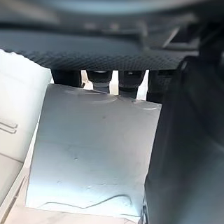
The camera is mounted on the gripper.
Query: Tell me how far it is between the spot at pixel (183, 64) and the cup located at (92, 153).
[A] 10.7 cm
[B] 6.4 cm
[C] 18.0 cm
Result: [B]
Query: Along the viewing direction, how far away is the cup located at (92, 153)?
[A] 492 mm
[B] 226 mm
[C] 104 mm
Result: [C]
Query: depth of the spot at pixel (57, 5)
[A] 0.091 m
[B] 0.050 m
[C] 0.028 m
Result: [B]
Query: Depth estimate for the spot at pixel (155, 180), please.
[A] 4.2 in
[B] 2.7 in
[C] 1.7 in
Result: [B]
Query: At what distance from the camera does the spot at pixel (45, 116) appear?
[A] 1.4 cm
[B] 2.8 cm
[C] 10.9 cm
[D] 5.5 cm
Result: [C]
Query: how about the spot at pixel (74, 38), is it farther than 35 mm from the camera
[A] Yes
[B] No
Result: [A]
